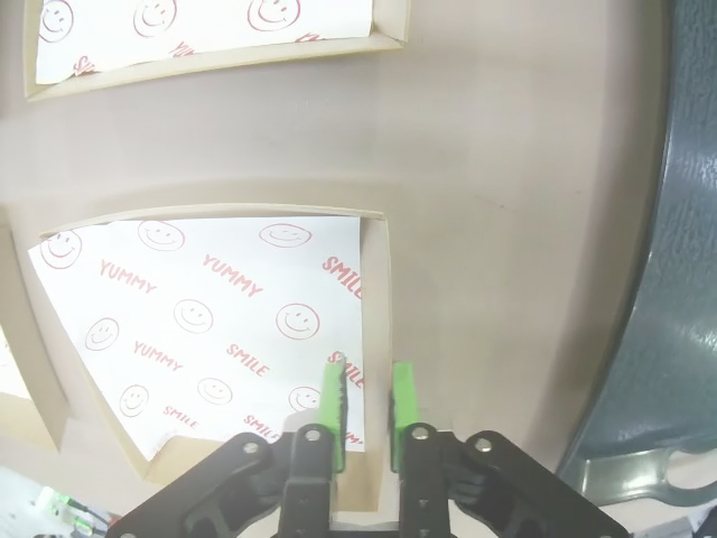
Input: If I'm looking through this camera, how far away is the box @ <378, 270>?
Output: About 140mm
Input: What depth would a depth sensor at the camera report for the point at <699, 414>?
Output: About 176mm
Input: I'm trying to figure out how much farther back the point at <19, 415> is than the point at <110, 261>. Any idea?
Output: About 65mm
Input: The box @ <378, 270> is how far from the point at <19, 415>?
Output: About 268mm
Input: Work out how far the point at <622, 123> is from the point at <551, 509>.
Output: About 131mm
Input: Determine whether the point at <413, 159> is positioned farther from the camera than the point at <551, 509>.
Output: Yes
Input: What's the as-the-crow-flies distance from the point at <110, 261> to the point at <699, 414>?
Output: About 319mm
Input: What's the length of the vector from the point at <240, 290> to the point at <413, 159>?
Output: About 81mm
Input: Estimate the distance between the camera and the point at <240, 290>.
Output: About 152mm
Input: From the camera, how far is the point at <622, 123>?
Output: About 121mm
